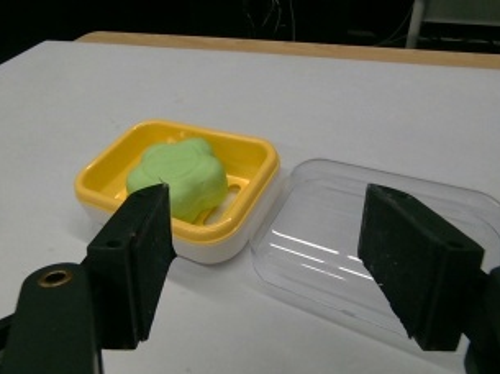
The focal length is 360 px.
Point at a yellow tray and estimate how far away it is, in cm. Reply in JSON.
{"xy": [113, 164], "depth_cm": 27.1}
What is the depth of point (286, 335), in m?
0.19
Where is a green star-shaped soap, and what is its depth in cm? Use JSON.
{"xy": [177, 177], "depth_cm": 21.7}
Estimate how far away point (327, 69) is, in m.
0.38
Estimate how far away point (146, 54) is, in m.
0.48
